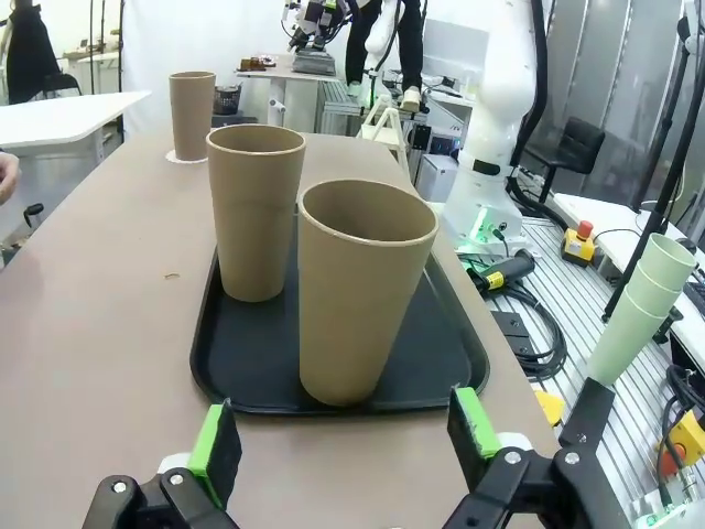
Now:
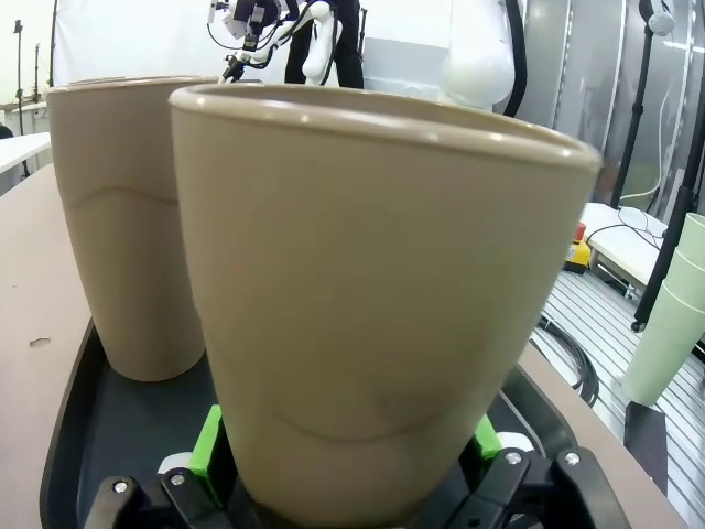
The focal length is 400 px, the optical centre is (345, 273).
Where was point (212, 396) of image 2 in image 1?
[285, 314]
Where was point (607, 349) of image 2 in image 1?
[584, 333]
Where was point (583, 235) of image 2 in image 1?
[590, 233]
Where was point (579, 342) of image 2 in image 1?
[561, 323]
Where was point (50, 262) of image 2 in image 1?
[165, 222]
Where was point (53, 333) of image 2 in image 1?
[180, 271]
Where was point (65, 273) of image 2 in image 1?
[179, 232]
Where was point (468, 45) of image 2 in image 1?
[497, 69]
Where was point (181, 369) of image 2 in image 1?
[268, 298]
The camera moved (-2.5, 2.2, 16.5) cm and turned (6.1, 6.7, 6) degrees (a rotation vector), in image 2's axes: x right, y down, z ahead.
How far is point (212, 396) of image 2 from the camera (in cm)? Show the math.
In image 1: (285, 314)
Lens distortion: too large to triangulate
Depth by eye ≈ 18.9 cm
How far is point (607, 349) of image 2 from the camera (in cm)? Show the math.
In image 1: (584, 333)
Lens distortion: too large to triangulate
Depth by eye ≈ 52.4 cm
